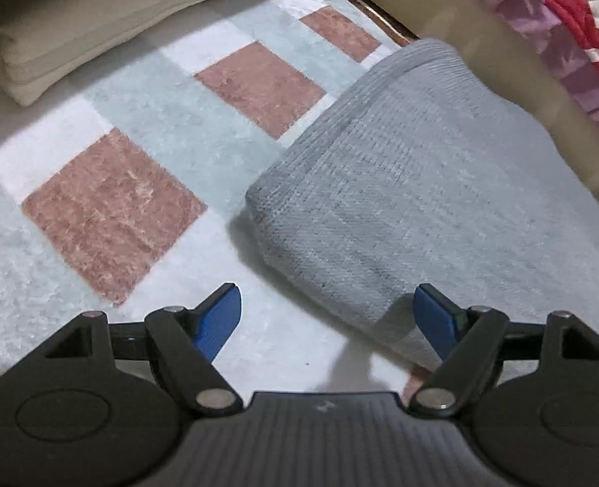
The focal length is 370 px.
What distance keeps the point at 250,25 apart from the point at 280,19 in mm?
34

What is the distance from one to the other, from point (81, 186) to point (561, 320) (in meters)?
0.20

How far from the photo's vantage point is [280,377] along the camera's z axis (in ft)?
0.55

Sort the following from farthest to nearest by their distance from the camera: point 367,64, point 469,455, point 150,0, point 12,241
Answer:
point 367,64, point 150,0, point 12,241, point 469,455

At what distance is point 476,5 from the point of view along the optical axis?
0.30 meters

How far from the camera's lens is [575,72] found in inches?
11.40

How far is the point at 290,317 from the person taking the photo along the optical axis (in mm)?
181

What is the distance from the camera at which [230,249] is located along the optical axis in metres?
0.18

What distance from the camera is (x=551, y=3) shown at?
251mm

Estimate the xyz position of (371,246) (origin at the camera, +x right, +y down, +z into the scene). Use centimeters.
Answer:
(3.1, 0.1, 16.2)

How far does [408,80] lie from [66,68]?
203 millimetres

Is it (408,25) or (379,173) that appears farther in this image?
(408,25)

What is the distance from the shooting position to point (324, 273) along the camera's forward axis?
6.20 inches

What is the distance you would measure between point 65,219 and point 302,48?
0.22m

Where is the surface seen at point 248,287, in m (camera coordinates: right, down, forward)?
(-0.024, 0.021, 0.178)

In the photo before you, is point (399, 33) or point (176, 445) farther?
point (399, 33)

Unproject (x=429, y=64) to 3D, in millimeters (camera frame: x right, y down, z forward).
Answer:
(88, -121, 228)

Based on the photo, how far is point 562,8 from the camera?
0.25m

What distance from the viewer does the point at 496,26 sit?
12.22 inches

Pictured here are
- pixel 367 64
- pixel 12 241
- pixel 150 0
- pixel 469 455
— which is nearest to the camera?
pixel 469 455

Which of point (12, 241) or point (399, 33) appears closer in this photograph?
point (12, 241)

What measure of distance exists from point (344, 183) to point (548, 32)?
311mm

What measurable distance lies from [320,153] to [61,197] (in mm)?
125
